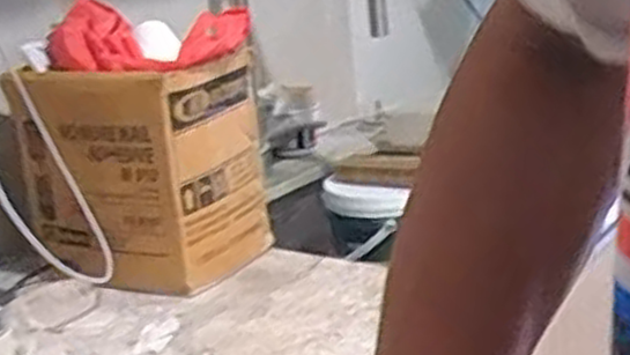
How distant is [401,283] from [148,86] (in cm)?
55.6

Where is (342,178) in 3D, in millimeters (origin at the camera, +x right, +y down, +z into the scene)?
(38, 2, 1237)

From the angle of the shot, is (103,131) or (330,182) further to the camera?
(330,182)

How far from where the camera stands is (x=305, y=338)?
80.5 centimetres

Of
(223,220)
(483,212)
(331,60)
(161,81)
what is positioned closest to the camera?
(483,212)

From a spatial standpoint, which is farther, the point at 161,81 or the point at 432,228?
the point at 161,81

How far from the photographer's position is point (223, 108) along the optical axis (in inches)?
37.44

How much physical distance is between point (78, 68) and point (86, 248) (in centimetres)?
19.5

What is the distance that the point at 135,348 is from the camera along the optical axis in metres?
0.795

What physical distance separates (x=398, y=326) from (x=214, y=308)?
55.0 centimetres

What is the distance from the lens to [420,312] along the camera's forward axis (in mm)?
345

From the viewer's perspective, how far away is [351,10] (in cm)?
163.0

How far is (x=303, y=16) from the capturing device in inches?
61.70

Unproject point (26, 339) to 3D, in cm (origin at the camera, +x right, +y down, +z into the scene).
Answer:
(-25.0, 14.0, 76.5)

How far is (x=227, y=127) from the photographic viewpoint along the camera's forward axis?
37.66 inches

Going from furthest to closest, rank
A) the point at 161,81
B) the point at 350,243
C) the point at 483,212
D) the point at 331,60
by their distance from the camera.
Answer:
the point at 331,60, the point at 350,243, the point at 161,81, the point at 483,212

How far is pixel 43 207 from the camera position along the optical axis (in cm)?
94.3

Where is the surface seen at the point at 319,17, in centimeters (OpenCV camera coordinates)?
(0.8, -28.1, 159.0)

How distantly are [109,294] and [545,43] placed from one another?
0.631 m

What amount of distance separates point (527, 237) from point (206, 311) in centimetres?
57.1

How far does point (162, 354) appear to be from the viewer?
79.3 centimetres

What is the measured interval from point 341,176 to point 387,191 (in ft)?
0.224
